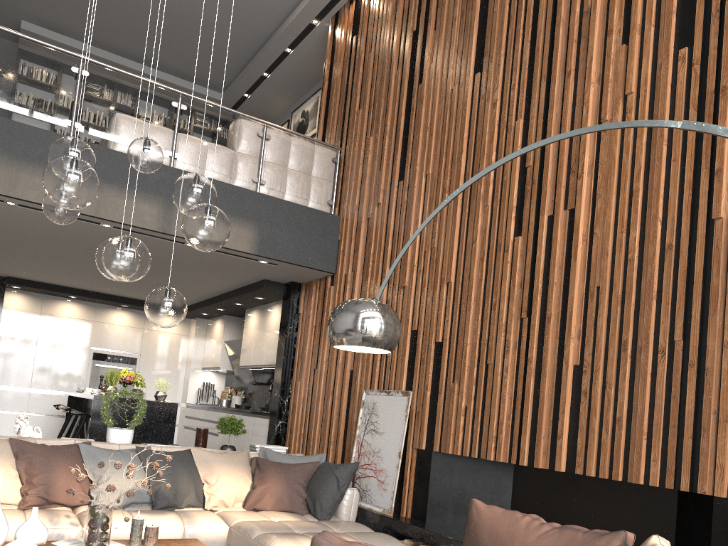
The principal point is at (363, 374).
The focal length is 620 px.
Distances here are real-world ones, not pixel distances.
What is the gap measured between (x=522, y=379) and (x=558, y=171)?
134 centimetres

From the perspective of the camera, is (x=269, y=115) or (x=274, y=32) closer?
(x=274, y=32)

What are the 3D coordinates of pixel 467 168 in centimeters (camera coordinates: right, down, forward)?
(79, -158, 477)

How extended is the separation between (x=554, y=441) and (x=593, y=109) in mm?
2042

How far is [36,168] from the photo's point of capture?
4971 millimetres

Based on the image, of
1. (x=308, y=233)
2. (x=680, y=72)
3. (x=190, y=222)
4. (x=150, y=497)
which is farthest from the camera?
(x=308, y=233)

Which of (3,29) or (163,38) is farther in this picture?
(163,38)

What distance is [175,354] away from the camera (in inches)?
403

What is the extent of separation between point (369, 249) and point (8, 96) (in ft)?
10.5

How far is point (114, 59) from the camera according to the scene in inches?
339

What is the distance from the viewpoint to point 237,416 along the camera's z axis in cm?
799

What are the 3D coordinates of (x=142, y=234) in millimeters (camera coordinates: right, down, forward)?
(-2009, -1271, 5645)

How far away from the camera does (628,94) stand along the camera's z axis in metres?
3.58

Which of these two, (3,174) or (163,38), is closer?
(3,174)

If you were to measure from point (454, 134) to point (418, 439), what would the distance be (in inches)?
96.8

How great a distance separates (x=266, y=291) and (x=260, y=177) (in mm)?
1508

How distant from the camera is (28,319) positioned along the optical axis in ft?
29.9

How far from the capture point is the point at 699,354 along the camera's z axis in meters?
3.05

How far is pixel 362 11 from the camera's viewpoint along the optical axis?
6.58m

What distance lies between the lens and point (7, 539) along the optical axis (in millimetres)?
3722

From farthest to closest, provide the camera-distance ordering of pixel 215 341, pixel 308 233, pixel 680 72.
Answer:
1. pixel 215 341
2. pixel 308 233
3. pixel 680 72

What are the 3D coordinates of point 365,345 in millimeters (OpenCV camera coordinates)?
(4, -119, 2546)

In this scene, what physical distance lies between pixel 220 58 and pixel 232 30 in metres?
0.74
